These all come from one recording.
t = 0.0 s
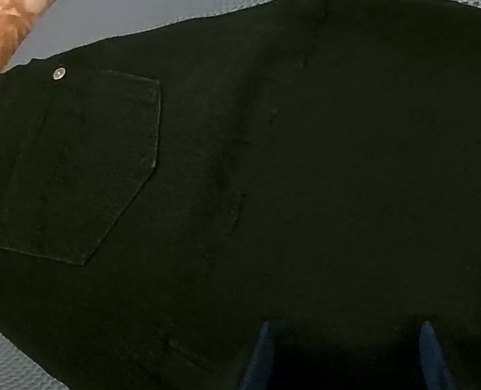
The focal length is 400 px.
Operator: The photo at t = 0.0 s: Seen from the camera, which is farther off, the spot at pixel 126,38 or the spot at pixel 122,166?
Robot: The spot at pixel 126,38.
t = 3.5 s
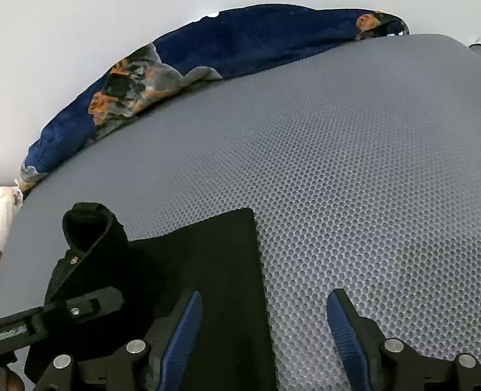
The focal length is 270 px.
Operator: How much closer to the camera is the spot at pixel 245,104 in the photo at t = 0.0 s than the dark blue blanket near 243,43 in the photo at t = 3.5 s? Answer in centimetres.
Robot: 23.8 centimeters.
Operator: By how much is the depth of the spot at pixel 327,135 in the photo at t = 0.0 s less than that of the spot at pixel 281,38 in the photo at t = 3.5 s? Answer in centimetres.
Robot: 25.8 centimeters.
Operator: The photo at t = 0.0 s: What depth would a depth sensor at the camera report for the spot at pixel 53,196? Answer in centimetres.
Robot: 22.3 centimeters.
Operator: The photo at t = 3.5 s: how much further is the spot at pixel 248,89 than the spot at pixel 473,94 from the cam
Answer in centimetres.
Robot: 16.7 centimeters.
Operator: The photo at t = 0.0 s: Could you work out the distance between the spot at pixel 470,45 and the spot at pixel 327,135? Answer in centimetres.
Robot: 7.6 centimeters.
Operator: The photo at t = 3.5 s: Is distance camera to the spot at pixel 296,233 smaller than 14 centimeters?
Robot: No.
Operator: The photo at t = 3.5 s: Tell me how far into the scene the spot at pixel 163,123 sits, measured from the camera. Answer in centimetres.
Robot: 45.3 centimeters.
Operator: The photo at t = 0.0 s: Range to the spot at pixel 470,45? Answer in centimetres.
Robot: 14.1 centimeters.
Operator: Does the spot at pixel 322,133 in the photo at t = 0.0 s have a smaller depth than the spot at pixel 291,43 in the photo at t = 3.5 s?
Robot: Yes.
